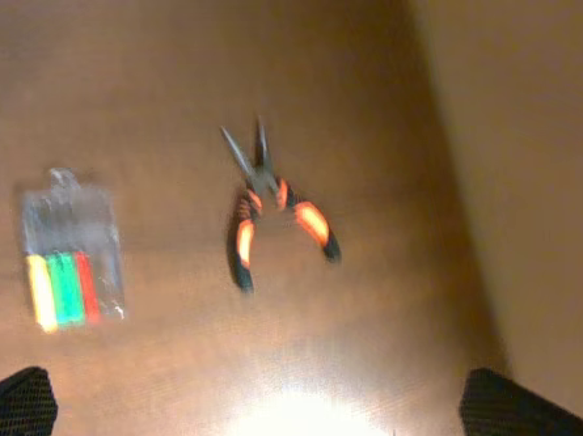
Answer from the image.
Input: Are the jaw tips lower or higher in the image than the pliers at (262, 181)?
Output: lower
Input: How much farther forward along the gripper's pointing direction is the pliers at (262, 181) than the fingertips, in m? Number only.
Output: 0.329
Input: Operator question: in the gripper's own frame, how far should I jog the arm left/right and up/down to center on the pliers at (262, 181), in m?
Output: right by 0.003, down by 0.055
